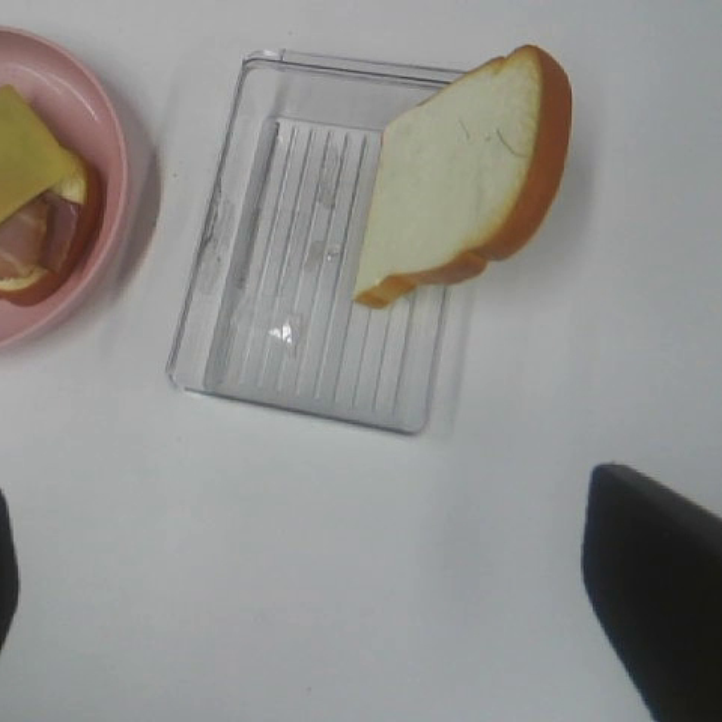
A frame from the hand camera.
distance, fingertips to the bread slice seen at (473, 158)	26.8 centimetres
